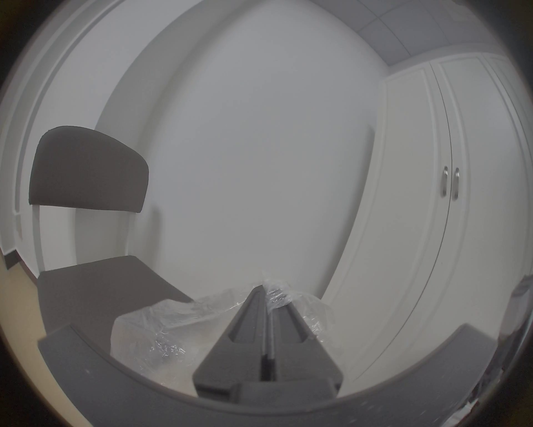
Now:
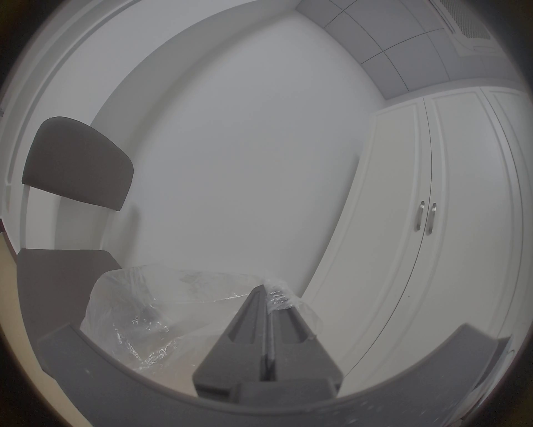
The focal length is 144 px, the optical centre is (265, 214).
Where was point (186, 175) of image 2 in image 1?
[202, 165]
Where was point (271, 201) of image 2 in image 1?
[292, 181]
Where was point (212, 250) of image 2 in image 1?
[239, 238]
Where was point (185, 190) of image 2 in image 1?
[203, 180]
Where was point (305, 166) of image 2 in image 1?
[321, 141]
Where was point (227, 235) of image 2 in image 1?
[252, 221]
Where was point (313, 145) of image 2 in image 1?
[326, 119]
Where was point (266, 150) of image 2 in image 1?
[280, 129]
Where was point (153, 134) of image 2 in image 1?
[161, 129]
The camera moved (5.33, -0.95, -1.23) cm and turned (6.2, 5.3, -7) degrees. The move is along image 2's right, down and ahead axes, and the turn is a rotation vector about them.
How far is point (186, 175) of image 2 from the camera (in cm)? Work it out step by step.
In image 1: (202, 165)
Lens distortion: too large to triangulate
Depth ≈ 58.4 cm
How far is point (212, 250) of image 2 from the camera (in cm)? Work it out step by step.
In image 1: (239, 238)
Lens distortion: small
With the camera's turn undone = (239, 238) rotated by (-6.2, -5.3, 7) degrees = (220, 251)
Disparity in x = 220 − 212 = 8 px, too small to triangulate
Depth ≈ 67.0 cm
